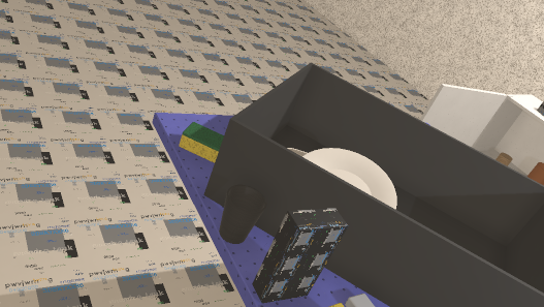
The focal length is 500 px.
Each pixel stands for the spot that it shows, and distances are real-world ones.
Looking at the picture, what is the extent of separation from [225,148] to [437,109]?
116.2 cm

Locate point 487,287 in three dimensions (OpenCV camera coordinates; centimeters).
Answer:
(33.4, 20.8, 76.5)

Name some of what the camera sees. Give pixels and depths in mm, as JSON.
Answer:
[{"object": "sponge", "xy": [201, 141], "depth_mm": 1001}, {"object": "box", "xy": [298, 253], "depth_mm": 713}]

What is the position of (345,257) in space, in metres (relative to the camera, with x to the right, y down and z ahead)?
(0.126, 0.179, 0.851)

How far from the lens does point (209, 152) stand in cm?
100.7

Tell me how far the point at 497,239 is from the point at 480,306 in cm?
40.8

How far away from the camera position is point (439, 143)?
3.653ft

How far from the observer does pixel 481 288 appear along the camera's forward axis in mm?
769

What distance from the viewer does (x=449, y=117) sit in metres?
1.859

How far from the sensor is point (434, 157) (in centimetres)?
113.0

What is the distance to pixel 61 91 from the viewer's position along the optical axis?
2377mm

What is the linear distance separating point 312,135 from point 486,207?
431mm

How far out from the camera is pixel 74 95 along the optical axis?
2387mm

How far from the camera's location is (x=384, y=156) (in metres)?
1.177

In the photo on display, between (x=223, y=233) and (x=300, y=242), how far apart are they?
18.9cm
